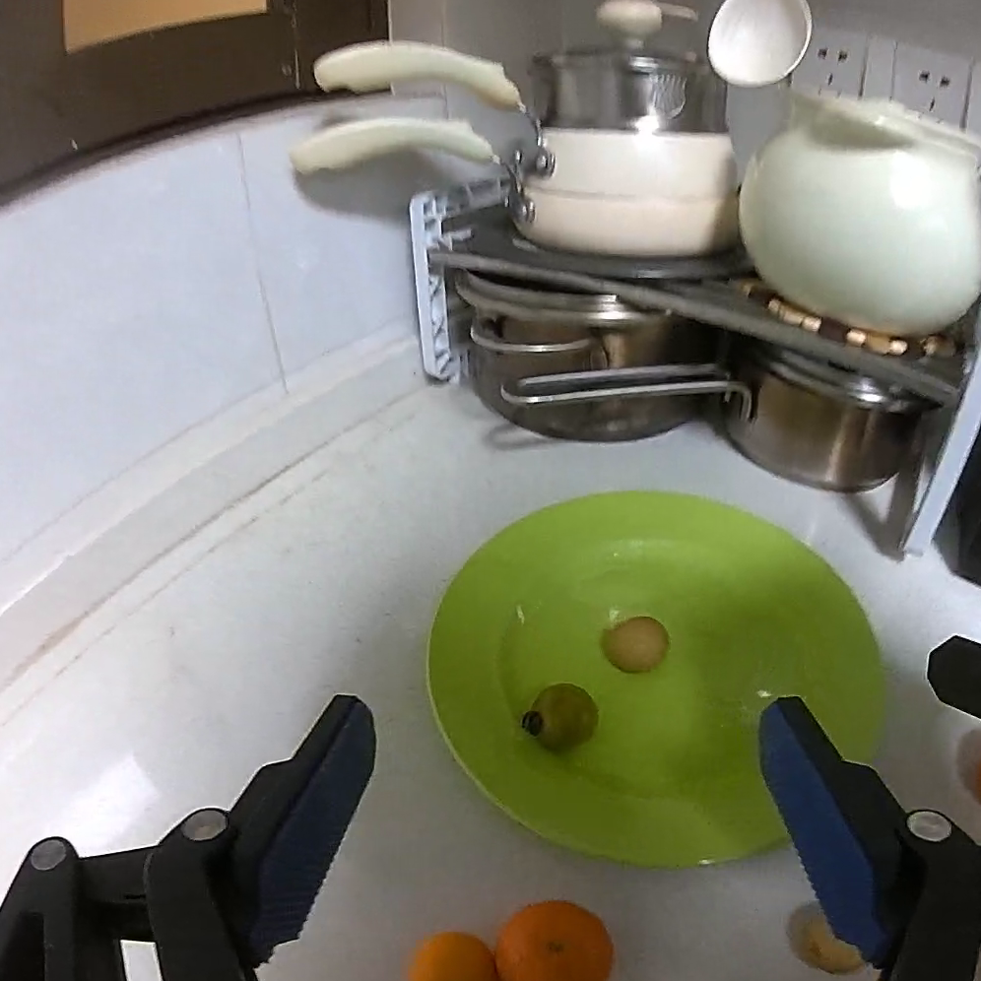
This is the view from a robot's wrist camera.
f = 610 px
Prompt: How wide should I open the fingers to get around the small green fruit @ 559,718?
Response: about 2.7 cm

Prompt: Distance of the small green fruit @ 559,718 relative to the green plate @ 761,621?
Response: about 12.8 cm

